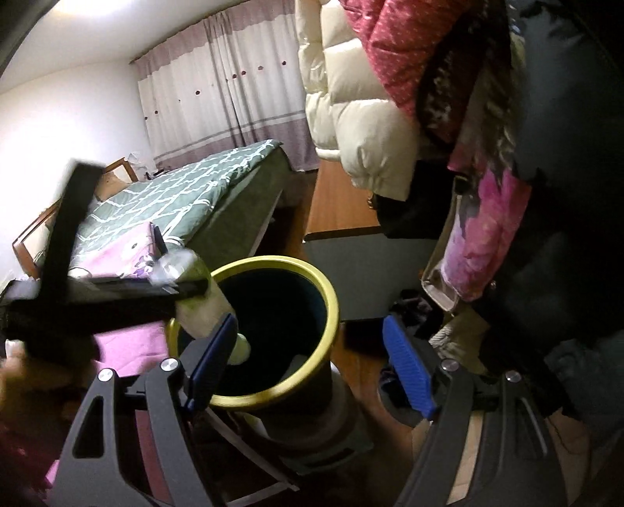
Query: I want to know how far point (112, 175) is from the camera.
Result: Approx. 2.05 metres
Query: What's the straight distance from point (384, 146) over to point (146, 134)?
Result: Approx. 3.91 metres
Query: Point (264, 57) and point (498, 352): which of them is farther from the lens?
Result: Point (264, 57)
Query: Distance from camera: which is greater, point (351, 196) or point (249, 54)?
Result: Point (249, 54)
Query: I want the one farther from the camera, point (384, 146) or point (146, 134).
Result: Point (146, 134)
Query: Checking: how far is point (498, 352) from point (112, 175)?
Result: Approx. 3.39 metres
